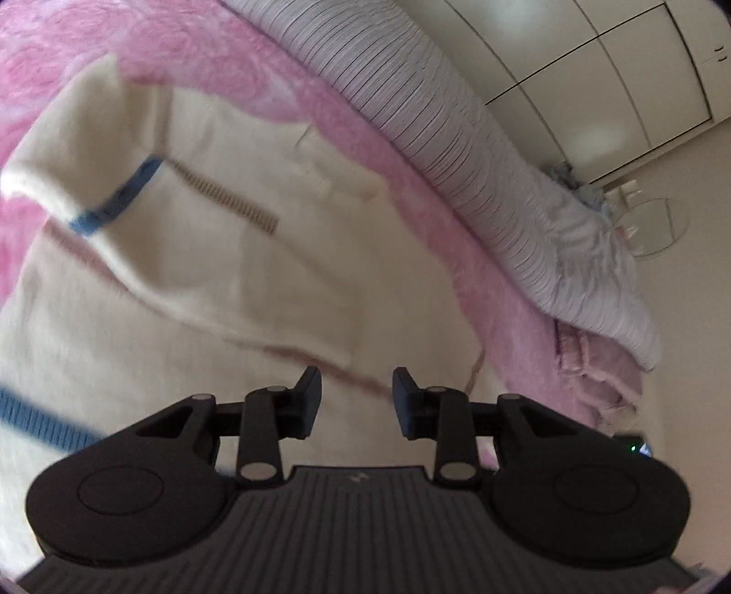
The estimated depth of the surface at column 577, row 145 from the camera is 165.4 cm.
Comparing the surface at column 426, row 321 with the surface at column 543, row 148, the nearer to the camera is the surface at column 426, row 321.
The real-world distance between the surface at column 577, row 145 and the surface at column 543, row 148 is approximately 23.8 cm.
